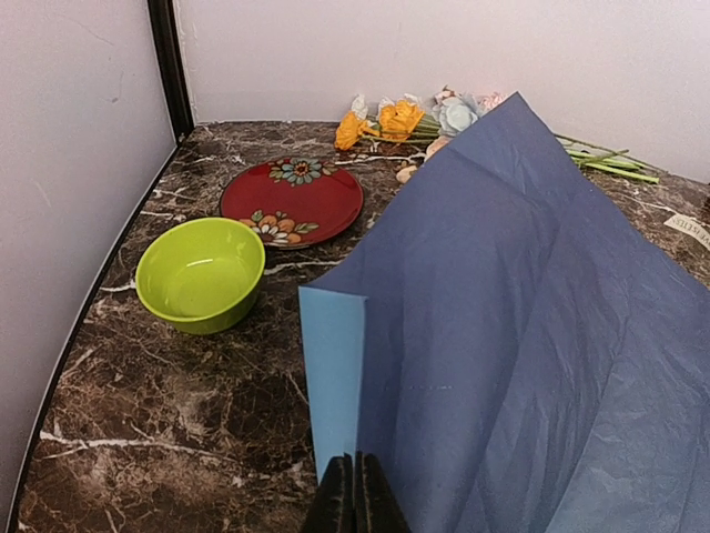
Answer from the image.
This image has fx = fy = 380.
Taking the surface at (634,215) as the closer one, how much farther is the surface at (555,130)?
(A) 2.8 inches
(B) 4.7 inches
-> (B) 4.7 inches
Along the viewing direction, how far away is the surface at (361,515)?
(A) 2.6 inches
(B) 1.6 inches
-> (A) 2.6 inches
Need depth of the surface at (266,38) from the camera.
(A) 35.0 inches
(B) 19.5 inches
(C) 10.9 inches
-> (B) 19.5 inches
What is the depth value of the surface at (345,57)?
(A) 13.7 inches
(B) 20.3 inches
-> (B) 20.3 inches
Depth estimate for the surface at (90,86), please.
(A) 13.6 inches
(B) 23.6 inches
-> (A) 13.6 inches
